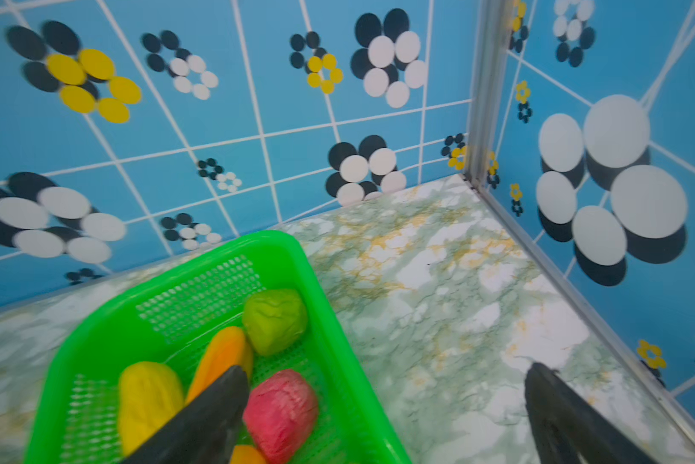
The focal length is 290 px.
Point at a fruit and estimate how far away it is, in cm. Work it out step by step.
Location: (280, 411)
Edges: (261, 383), (302, 443)
Span in the image = √((302 − 261)² + (443 − 383)²) = 73 px
Actual span ≈ 6.7 cm
Depth = focal length × actual span ÷ span in the image = 290 × 6.7 ÷ 73 = 26.6 cm
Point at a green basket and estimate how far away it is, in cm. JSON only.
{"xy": [342, 344], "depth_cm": 27.2}
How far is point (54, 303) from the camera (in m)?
0.459
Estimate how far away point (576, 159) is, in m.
0.389
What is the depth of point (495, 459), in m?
0.279
